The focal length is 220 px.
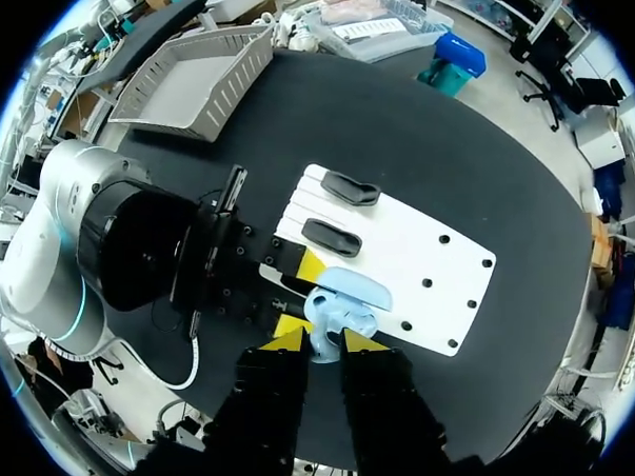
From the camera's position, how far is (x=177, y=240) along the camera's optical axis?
0.13m

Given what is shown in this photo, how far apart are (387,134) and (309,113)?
0.12 meters

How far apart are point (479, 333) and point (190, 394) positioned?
0.50m

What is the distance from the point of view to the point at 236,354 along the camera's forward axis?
11.01 inches

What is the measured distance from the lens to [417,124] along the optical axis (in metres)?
0.28

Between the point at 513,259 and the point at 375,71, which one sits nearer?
the point at 513,259

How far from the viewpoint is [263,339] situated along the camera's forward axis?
277 millimetres

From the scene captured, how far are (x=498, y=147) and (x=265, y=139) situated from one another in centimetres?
38.9

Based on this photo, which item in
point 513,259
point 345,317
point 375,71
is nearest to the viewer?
point 345,317

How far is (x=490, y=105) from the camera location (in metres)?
1.03

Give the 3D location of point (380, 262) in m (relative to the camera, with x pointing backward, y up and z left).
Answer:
(-0.262, -0.030, -0.077)

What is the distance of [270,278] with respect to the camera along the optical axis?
0.27 metres

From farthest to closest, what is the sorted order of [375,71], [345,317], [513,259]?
[375,71], [513,259], [345,317]

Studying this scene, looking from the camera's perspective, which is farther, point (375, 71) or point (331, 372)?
point (375, 71)

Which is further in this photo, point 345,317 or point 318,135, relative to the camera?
point 318,135

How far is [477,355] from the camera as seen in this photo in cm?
24.1

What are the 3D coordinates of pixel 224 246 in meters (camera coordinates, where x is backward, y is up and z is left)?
(-0.139, -0.006, 0.062)

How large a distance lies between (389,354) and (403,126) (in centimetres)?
31.1

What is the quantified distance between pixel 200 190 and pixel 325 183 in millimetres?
200

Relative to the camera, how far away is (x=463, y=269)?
0.816ft

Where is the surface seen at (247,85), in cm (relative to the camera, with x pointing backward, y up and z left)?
(-31.1, 26.9, 12.4)

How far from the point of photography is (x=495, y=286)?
24.8 centimetres

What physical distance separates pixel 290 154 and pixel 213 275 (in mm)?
214
